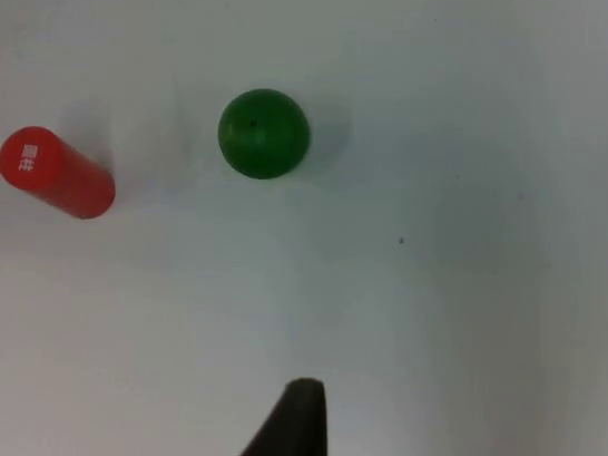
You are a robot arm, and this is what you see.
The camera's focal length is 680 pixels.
[request] How wide is the green ball, for grasping purposes in centimeters?
[reply] 4.2 cm or so.
